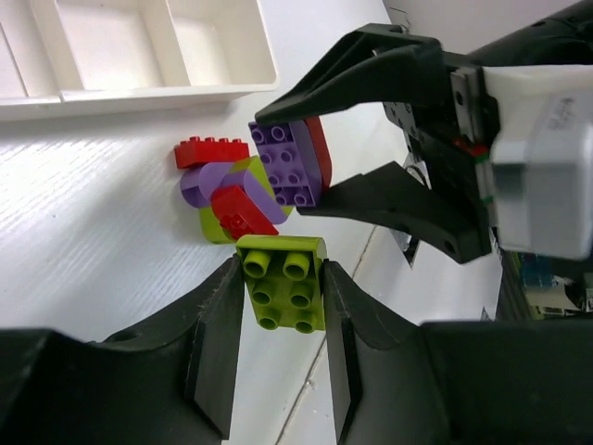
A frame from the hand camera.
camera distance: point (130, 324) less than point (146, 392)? Nope.
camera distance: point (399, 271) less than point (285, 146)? Nope.
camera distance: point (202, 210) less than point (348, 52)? Nope.
